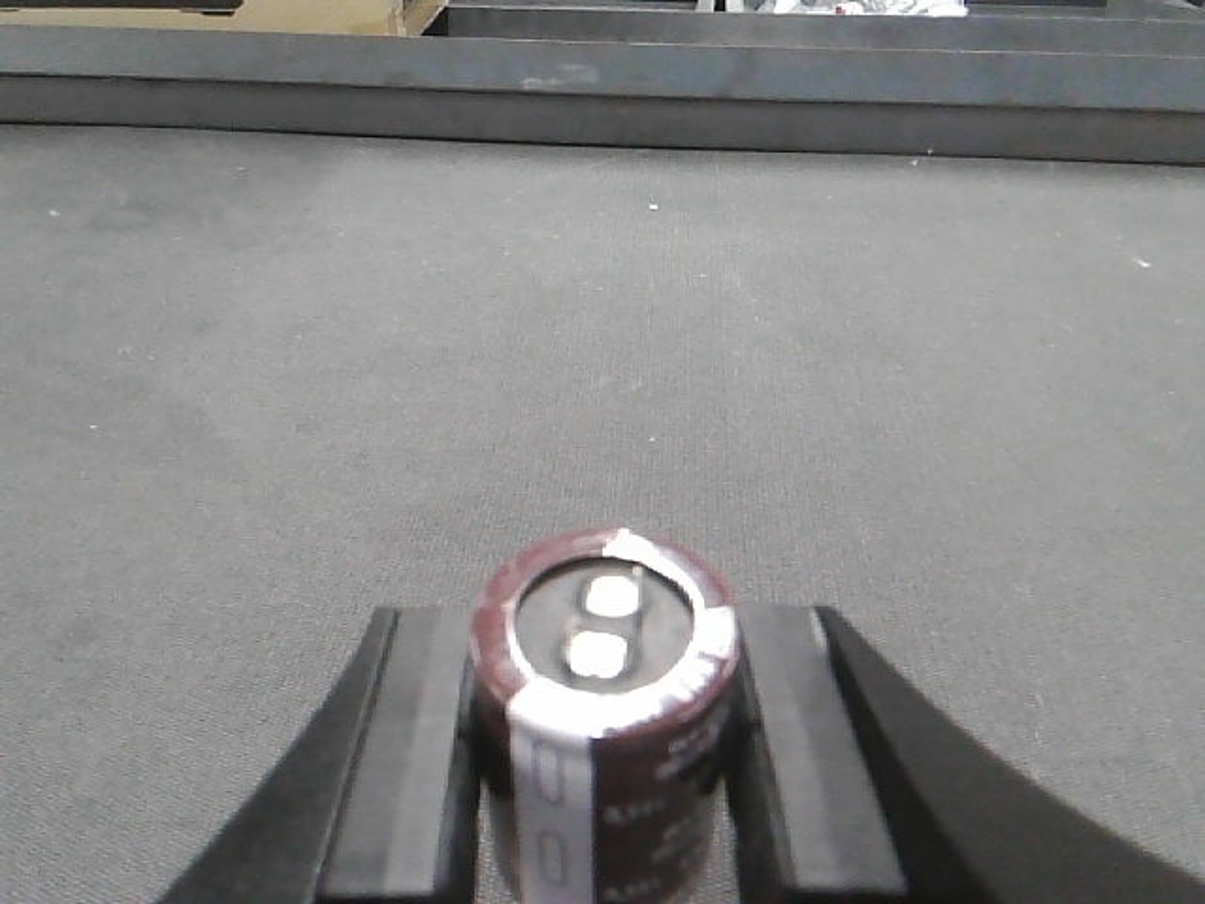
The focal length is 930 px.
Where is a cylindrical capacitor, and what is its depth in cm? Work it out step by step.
Pixel: (605, 629)
Edge pixels: (477, 716), (727, 716)
Apparent span = 727 − 477 = 250 px
Physical span ≈ 2.5 cm
Depth = focal length × physical span / apparent span = 930 × 2.5 / 250 = 9.3 cm
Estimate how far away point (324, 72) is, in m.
0.73
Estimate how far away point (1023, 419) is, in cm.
45.4
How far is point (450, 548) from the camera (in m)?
0.38
